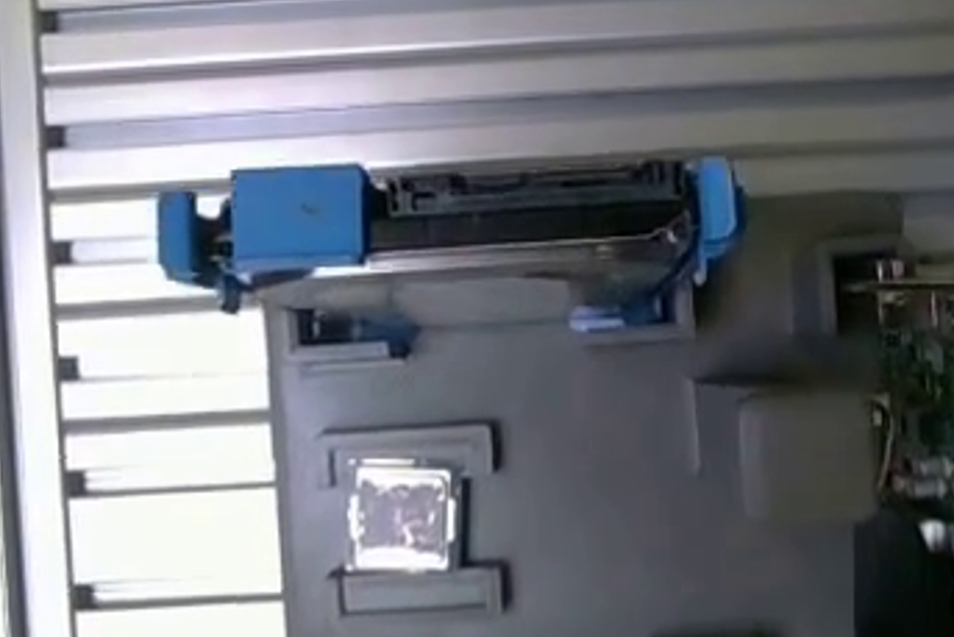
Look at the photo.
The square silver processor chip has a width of thirty-five millimetres.
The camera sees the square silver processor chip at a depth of three hundred fifty-nine millimetres.
